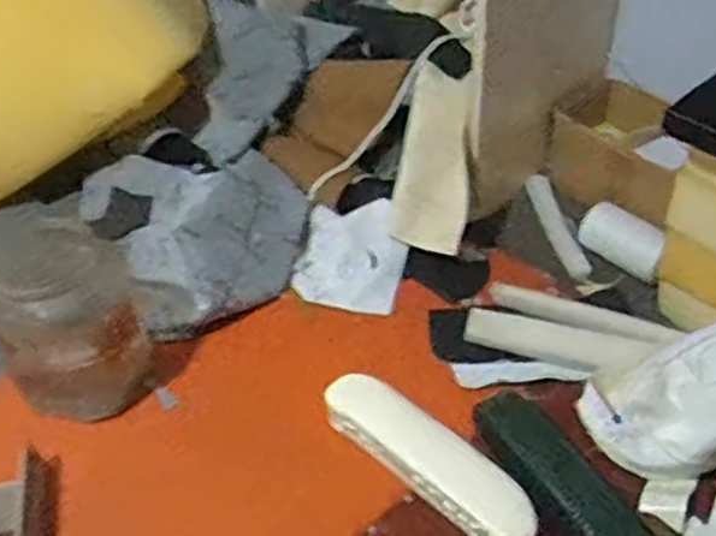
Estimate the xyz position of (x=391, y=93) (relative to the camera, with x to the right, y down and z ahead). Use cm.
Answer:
(5.1, -26.4, 123.6)

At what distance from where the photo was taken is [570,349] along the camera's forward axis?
3.372ft

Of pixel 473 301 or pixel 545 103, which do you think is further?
pixel 545 103

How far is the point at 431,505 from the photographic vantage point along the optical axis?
0.918m

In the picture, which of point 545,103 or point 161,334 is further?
point 545,103

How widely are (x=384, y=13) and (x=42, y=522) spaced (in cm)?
87.1

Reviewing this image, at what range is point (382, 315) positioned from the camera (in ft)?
3.628

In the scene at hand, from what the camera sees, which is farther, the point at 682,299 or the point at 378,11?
the point at 378,11

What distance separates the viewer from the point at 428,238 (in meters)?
1.169

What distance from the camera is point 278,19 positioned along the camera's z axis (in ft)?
4.571

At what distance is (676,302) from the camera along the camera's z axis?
3.561 ft

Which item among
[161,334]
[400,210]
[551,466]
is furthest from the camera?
[400,210]

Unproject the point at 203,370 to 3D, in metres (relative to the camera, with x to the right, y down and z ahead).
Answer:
(-0.195, 0.131, 1.056)

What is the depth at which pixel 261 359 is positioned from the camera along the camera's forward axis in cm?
106.7

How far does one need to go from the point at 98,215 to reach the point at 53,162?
0.124 metres

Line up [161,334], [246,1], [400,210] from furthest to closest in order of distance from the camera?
[246,1], [400,210], [161,334]

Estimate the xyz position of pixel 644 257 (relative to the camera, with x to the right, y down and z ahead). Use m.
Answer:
(0.400, -0.014, 1.127)

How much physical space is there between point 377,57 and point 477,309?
1.487 ft

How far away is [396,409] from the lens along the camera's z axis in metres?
0.933

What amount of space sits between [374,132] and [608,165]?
358mm

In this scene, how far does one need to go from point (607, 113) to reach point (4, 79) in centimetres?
92.3

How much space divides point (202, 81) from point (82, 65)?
0.181m

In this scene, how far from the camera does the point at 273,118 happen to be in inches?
51.91
